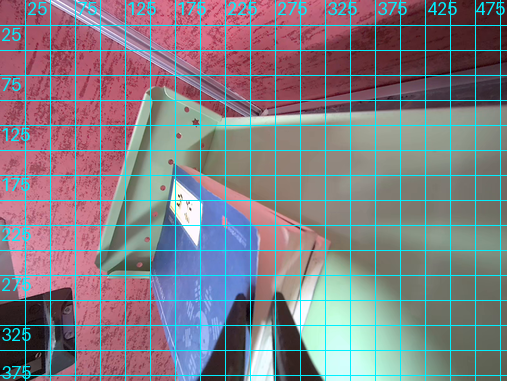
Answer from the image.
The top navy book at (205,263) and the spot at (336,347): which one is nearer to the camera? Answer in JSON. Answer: {"answer": "spot at (336,347)"}
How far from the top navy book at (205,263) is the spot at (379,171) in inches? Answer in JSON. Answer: {"answer_in": 4.5}
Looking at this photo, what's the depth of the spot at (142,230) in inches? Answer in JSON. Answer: {"answer_in": 9.8}
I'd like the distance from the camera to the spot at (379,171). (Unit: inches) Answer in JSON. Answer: {"answer_in": 4.2}
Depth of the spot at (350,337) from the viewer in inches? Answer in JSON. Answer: {"answer_in": 4.1}
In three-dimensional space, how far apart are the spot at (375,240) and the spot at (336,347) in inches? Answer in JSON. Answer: {"answer_in": 2.1}
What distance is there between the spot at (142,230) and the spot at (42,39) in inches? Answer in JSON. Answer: {"answer_in": 19.0}
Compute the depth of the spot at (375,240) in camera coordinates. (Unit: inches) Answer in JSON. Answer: {"answer_in": 4.1}
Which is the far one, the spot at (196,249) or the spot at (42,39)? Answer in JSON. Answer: {"answer": "spot at (42,39)"}
